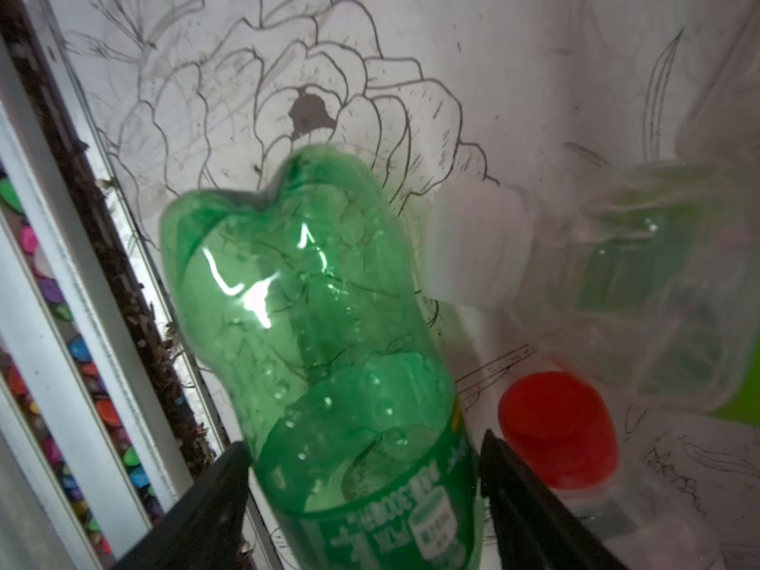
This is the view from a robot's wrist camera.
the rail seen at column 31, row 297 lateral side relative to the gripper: Left
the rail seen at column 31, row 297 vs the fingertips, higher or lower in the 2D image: Higher
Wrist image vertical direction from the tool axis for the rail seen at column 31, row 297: Up
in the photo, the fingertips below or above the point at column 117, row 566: Above
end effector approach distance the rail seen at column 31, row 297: 4.2 centimeters
